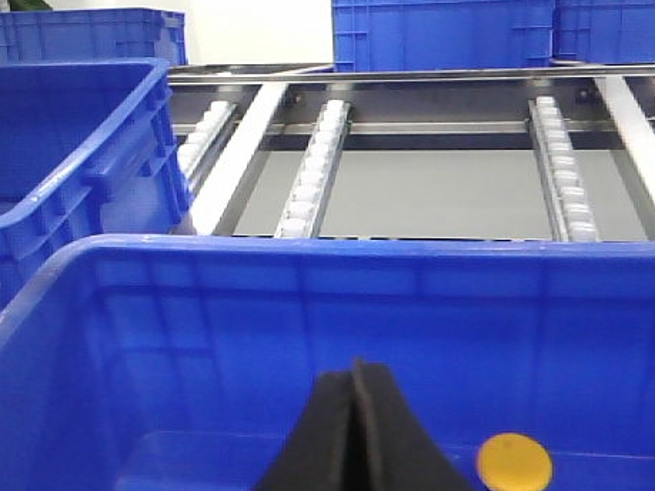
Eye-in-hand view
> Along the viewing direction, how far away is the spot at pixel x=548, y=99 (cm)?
~101.7 centimeters
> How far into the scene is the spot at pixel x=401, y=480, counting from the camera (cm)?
~8.0 centimeters
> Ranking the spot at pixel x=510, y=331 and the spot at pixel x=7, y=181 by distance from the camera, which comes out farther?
the spot at pixel x=7, y=181
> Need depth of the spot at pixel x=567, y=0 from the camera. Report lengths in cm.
~168.1 centimeters
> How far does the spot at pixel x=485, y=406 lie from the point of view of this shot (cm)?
~45.2 centimeters
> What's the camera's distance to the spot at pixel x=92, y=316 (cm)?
~43.7 centimeters
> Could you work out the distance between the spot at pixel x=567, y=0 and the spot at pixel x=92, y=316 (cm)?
~157.2 centimeters
